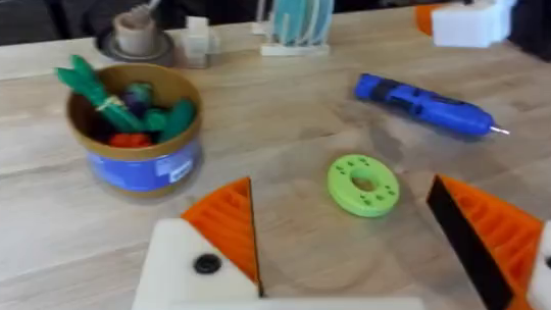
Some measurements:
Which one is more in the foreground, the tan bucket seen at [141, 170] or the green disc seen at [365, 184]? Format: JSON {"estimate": "tan bucket"}
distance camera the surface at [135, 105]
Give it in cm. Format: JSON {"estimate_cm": 42.7}
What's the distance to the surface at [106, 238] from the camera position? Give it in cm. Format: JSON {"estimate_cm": 38.5}
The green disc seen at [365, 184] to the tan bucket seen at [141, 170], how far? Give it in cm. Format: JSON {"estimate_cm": 27.6}
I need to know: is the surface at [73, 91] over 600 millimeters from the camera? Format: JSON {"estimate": false}
